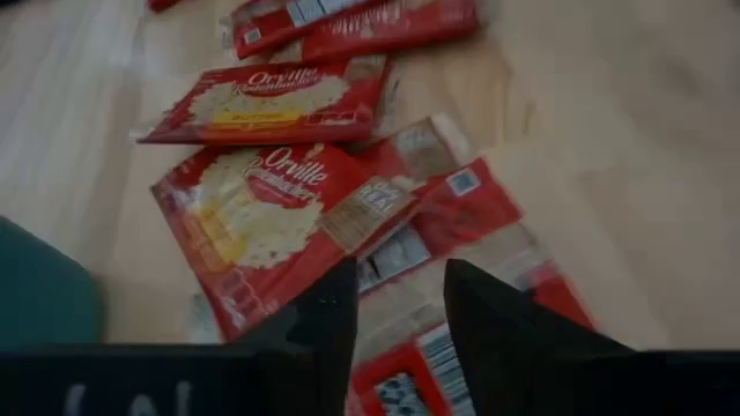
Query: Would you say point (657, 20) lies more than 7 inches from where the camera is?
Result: yes
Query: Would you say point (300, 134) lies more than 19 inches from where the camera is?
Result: no
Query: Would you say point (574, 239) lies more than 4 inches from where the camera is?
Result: yes
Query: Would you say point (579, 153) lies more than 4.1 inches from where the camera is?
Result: yes
